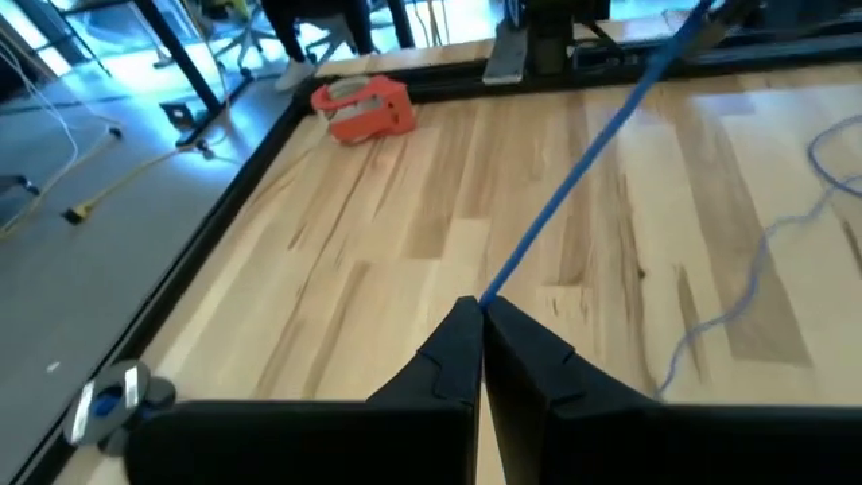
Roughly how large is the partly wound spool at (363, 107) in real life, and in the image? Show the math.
Actual span ≈ 11.4 cm
Endpoints: (320, 116), (408, 99)
Span in the image = √((408 - 320)² + (116 - 99)²) = 90 px
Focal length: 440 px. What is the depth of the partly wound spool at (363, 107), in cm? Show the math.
Distance = focal length · actual span / span in the image = 440 · 11.4 / 90 = 55.7 cm
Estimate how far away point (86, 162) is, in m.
2.754
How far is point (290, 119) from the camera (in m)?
0.643
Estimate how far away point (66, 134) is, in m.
3.141
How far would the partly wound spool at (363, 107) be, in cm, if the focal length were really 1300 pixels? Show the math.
Distance = focal length · actual span / span in the image = 1300 · 11.4 / 90 = 164.7 cm
